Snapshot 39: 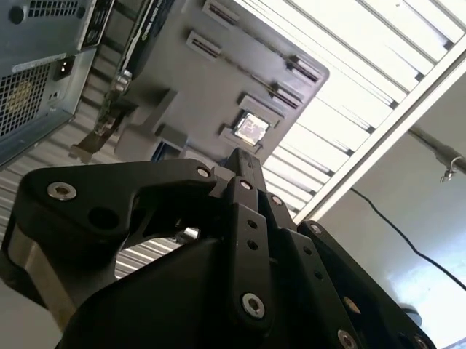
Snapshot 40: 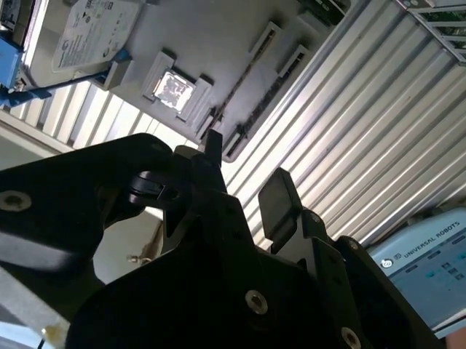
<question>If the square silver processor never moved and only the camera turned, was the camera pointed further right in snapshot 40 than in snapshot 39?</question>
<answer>Yes.</answer>
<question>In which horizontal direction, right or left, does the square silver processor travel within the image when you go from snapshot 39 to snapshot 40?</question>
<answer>Left.</answer>
